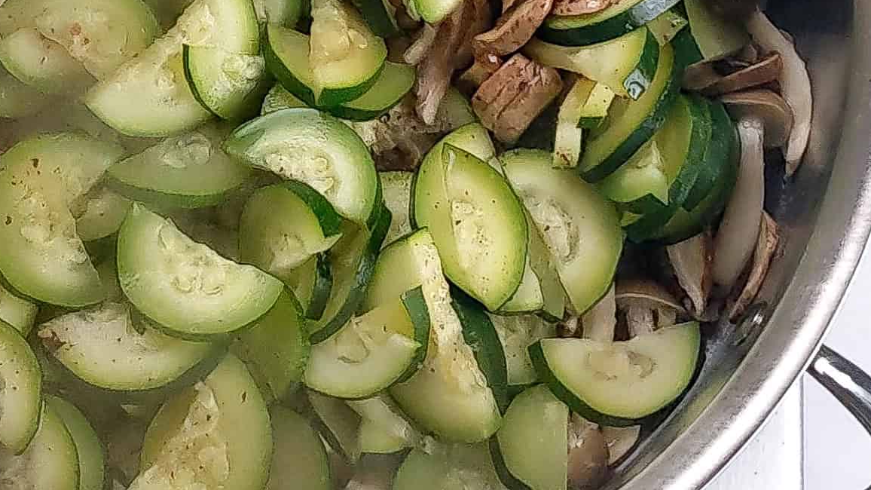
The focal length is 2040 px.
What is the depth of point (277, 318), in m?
0.510
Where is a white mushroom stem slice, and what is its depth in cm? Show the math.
Pixel: (741, 209)
Edges: (725, 290), (757, 121)
Size in the image = sqrt((757 - 725)^2 + (290 - 121)^2) = 172 px
Actual size: about 4.5 cm
Depth = focal length * actual size / size in the image = 2040 * 4.5 / 172 = 53.4 cm
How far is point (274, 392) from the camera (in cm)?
51.3
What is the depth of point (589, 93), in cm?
52.5
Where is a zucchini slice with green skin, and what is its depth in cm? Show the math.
Pixel: (448, 348)
Edges: (401, 239), (467, 439)
Size in the image = sqrt((467 - 401)^2 + (439 - 239)^2) = 211 px
Actual size: about 5.2 cm
Depth = focal length * actual size / size in the image = 2040 * 5.2 / 211 = 50.3 cm
